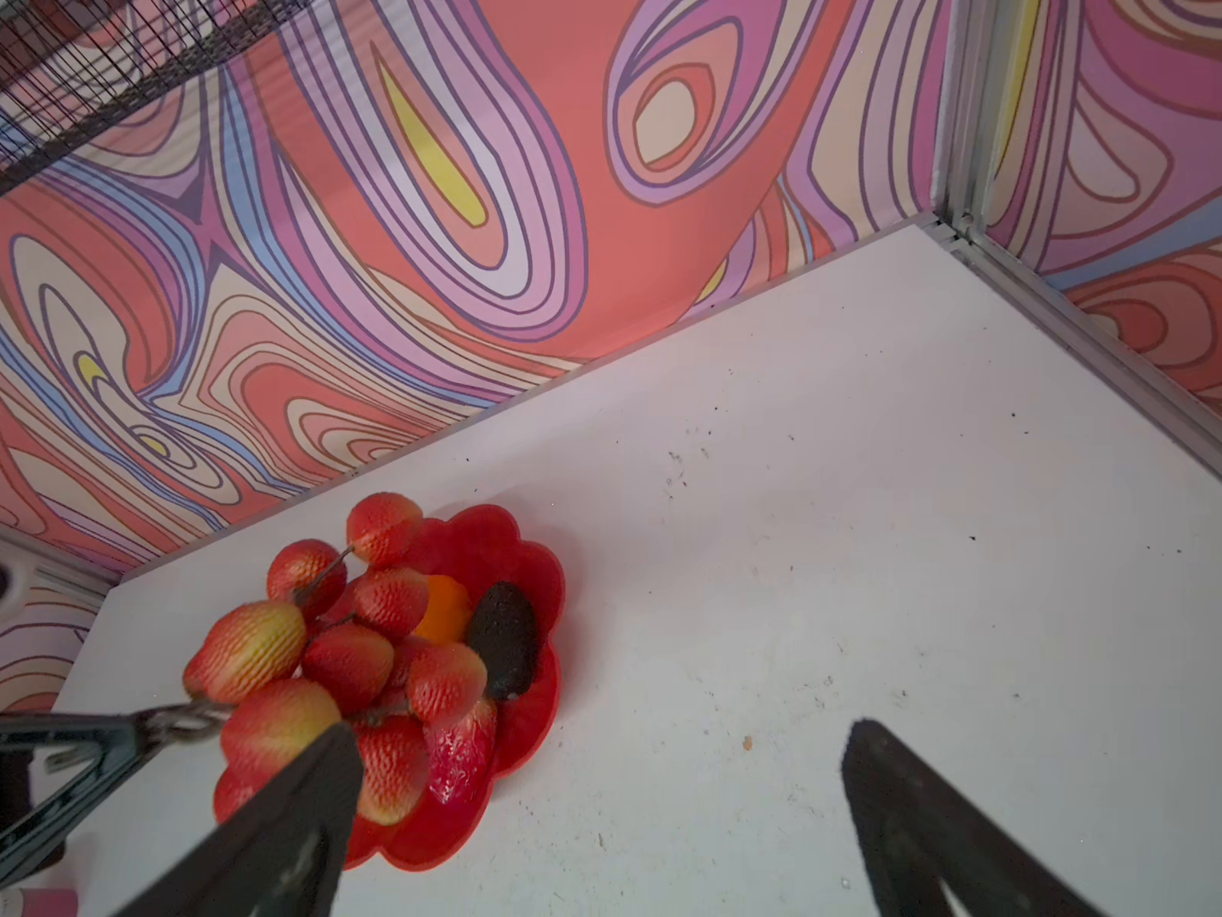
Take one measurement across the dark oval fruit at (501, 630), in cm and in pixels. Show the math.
True span ≈ 7.8 cm
Edge pixels: (487, 592), (524, 692)
Apparent span = √((524 - 487)² + (692 - 592)²) = 107 px
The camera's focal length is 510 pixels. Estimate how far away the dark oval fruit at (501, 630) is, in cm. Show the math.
Depth = focal length × true span / apparent span = 510 × 7.8 / 107 = 37.2 cm
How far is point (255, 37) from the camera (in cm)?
36.9
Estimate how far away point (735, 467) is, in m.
0.450
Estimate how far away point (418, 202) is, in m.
0.492
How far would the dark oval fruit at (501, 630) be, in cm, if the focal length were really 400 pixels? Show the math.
Depth = focal length × true span / apparent span = 400 × 7.8 / 107 = 29.2 cm
